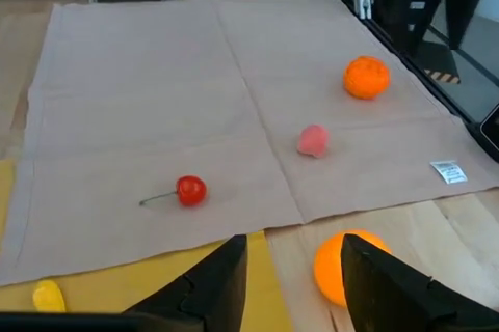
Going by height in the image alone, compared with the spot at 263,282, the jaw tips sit higher.
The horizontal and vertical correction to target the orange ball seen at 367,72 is 11.0 centimetres to the right and 5.2 centimetres up.
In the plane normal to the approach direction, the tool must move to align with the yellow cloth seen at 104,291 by 11.8 centimetres to the left and 8.8 centimetres down.
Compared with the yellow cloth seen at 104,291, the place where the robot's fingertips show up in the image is higher.
